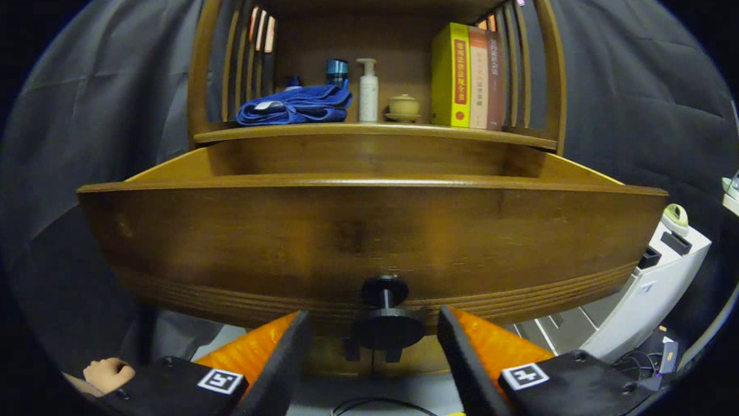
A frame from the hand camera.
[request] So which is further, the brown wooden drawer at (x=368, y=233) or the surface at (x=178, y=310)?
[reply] surface at (x=178, y=310)
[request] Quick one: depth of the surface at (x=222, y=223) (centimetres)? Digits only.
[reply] 13.8
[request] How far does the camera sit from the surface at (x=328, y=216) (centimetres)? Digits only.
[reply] 13.6
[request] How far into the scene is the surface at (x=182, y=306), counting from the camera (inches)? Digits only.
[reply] 6.6
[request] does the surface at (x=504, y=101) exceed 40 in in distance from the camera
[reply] no
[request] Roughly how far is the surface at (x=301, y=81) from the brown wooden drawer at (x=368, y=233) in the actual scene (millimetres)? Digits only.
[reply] 607
